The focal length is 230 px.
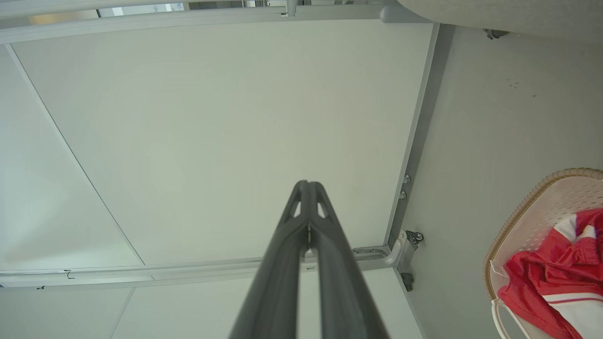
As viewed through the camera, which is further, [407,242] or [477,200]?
[407,242]

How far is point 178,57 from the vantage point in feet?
2.097

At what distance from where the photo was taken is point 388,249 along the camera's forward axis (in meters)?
1.111

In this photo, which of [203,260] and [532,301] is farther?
[203,260]

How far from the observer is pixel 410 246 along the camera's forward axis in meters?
0.974

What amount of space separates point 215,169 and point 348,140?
490 mm

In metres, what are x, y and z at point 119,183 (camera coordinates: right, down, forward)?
(-0.667, 0.056, 0.837)

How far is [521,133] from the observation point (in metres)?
0.486

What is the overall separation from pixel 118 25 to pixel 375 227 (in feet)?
3.780

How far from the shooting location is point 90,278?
1.000m

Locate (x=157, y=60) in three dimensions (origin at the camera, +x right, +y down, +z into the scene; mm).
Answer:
(-403, -305, 639)

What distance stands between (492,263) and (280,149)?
0.631m

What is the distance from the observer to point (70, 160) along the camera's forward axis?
76.8cm

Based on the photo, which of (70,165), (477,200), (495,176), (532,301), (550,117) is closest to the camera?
(532,301)

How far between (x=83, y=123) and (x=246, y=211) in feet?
2.028

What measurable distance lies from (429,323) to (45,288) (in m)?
1.655

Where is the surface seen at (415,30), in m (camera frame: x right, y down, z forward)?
(0.326, -0.389, 0.639)

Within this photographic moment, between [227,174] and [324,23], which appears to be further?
[227,174]

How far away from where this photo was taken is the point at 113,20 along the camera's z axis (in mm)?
581

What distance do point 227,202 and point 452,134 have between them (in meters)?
0.823

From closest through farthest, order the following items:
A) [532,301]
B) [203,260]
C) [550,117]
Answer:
1. [532,301]
2. [550,117]
3. [203,260]

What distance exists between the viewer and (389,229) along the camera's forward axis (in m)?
1.071

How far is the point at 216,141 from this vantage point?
0.780 meters
